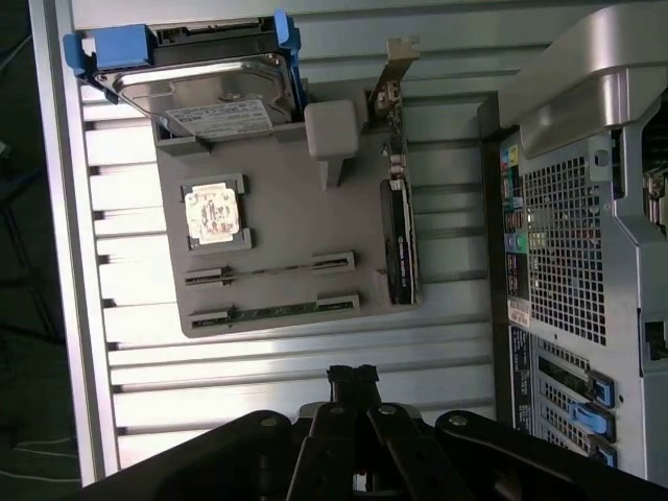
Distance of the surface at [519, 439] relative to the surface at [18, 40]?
1579 millimeters.
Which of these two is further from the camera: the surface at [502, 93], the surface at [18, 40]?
The surface at [18, 40].
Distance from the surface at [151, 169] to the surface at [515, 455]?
360 millimeters.
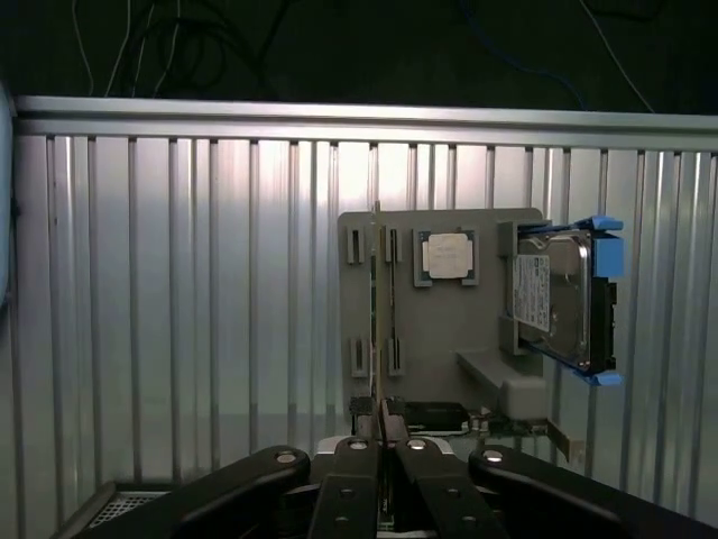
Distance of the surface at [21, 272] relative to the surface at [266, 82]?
961 millimeters.
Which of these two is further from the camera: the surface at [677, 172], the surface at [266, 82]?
The surface at [266, 82].
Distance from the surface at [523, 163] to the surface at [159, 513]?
450 millimeters.
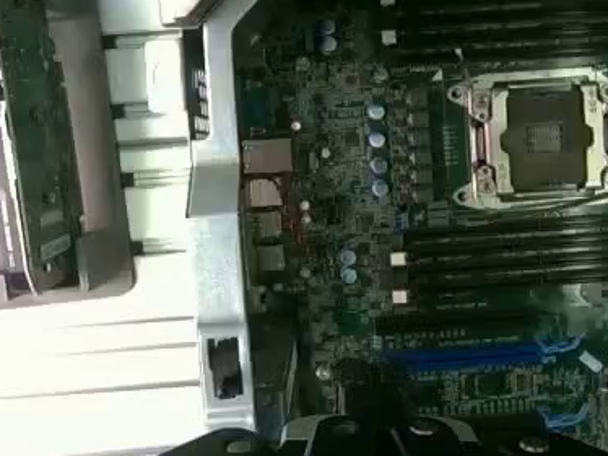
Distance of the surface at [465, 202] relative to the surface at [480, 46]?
86 millimeters.
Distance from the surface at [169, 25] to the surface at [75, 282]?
179 millimeters.
